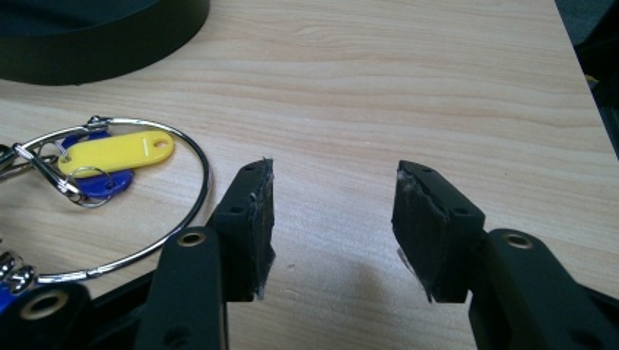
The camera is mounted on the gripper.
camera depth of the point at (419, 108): 0.171 m
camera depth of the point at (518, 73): 0.190 m
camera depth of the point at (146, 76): 0.184 m
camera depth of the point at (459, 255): 0.072 m
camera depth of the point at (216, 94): 0.177 m
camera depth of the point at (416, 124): 0.164 m
